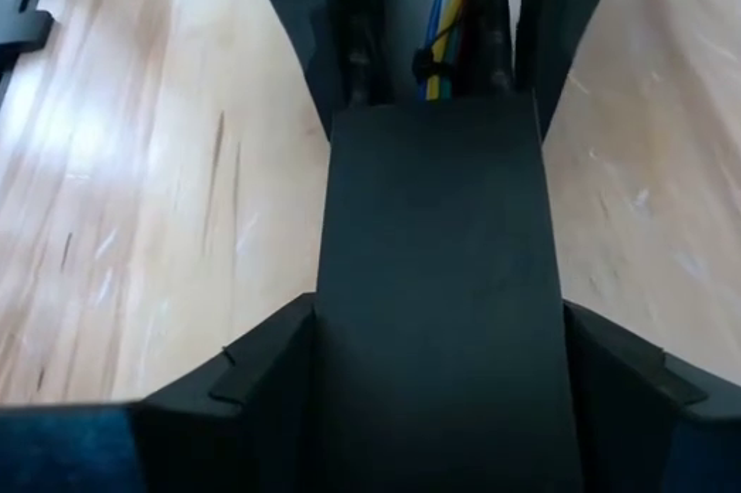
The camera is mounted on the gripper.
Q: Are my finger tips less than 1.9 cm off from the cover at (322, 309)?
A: no
